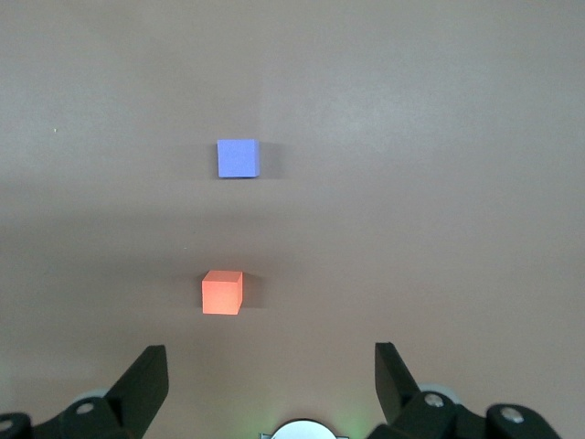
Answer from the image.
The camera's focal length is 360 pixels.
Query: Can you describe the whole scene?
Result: Two small blocks, one blue and one orange, sit apart on a plain greyish-brown surface. Two black gripper fingers reach in from the bottom corners, and a rounded white object shows at the bottom edge between them.
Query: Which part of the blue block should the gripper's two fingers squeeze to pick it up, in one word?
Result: Sides
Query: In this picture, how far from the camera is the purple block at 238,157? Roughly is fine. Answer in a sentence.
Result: The depth of the purple block at 238,157 is 568 millimeters.
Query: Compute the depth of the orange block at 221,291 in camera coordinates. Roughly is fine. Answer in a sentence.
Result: The distance from the camera to the orange block at 221,291 is 620 millimeters.
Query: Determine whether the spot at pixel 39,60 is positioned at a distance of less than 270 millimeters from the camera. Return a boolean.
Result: False
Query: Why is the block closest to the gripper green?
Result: It's orange, not green.
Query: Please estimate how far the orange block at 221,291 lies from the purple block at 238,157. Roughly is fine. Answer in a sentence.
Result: The straight-line distance between the orange block at 221,291 and the purple block at 238,157 is 233 millimeters.
